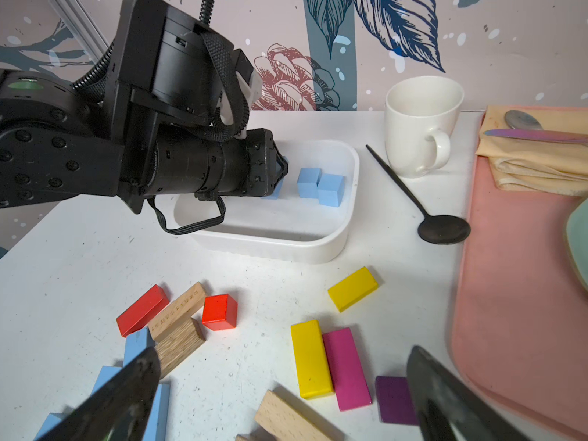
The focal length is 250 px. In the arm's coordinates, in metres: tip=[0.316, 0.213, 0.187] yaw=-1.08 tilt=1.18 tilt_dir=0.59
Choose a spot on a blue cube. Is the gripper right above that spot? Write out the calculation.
Blue cube: pixel (330, 187)
Where the gripper would land: (327, 409)
Gap right in the image: about 0.032 m
Gap up in the image: about 0.226 m
Image right, in the arm's axes = (cos(yaw), sin(yaw)) = (cos(-1.08), sin(-1.08)) = (0.471, -0.882)
Image up, in the arm's axes = (-sin(yaw), cos(yaw)) = (0.882, 0.471)
Move = gap right * image right + gap up * image up = 0.032 * (0.471, -0.882) + 0.226 * (0.882, 0.471) = (0.214, 0.078) m
New position = tip + move = (0.316, 0.213) + (0.214, 0.078) = (0.530, 0.291) m
Length of the move = sqrt(0.214^2 + 0.078^2) = 0.228 m
Lined up (within 0.02 m)? 0.228 >= 0.02, so no
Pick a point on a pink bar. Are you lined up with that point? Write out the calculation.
Pink bar: pixel (340, 350)
Where the gripper would land: (327, 409)
Gap right in the image: about 0.019 m
Gap up in the image: about 0.042 m
Image right, in the arm's axes = (cos(yaw), sin(yaw)) = (cos(-1.08), sin(-1.08)) = (0.471, -0.882)
Image up, in the arm's axes = (-sin(yaw), cos(yaw)) = (0.882, 0.471)
Move = gap right * image right + gap up * image up = 0.019 * (0.471, -0.882) + 0.042 * (0.882, 0.471) = (0.046, 0.003) m
New position = tip + move = (0.316, 0.213) + (0.046, 0.003) = (0.362, 0.216) m
Length of the move = sqrt(0.046^2 + 0.003^2) = 0.046 m
Lined up (within 0.02 m)? 0.046 >= 0.02, so no
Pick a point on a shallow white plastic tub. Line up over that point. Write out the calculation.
Shallow white plastic tub: pixel (291, 228)
Where the gripper would land: (327, 409)
Gap right in the image: about -0.030 m
Gap up in the image: about 0.194 m
Image right, in the arm's axes = (cos(yaw), sin(yaw)) = (cos(-1.08), sin(-1.08)) = (0.471, -0.882)
Image up, in the arm's axes = (-sin(yaw), cos(yaw)) = (0.882, 0.471)
Move = gap right * image right + gap up * image up = -0.030 * (0.471, -0.882) + 0.194 * (0.882, 0.471) = (0.157, 0.118) m
New position = tip + move = (0.316, 0.213) + (0.157, 0.118) = (0.473, 0.331) m
Length of the move = sqrt(0.157^2 + 0.118^2) = 0.196 m
Lined up before the move (within 0.02 m)? 0.196 >= 0.02, so no
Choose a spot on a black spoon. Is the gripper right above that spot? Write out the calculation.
Black spoon: pixel (441, 230)
Where the gripper would land: (327, 409)
Gap right in the image: about 0.144 m
Gap up in the image: about 0.149 m
Image right, in the arm's axes = (cos(yaw), sin(yaw)) = (cos(-1.08), sin(-1.08)) = (0.471, -0.882)
Image up, in the arm's axes = (-sin(yaw), cos(yaw)) = (0.882, 0.471)
Move = gap right * image right + gap up * image up = 0.144 * (0.471, -0.882) + 0.149 * (0.882, 0.471) = (0.199, -0.057) m
New position = tip + move = (0.316, 0.213) + (0.199, -0.057) = (0.515, 0.156) m
Length of the move = sqrt(0.199^2 + (-0.057)^2) = 0.207 m
Lined up (within 0.02 m)? 0.207 >= 0.02, so no
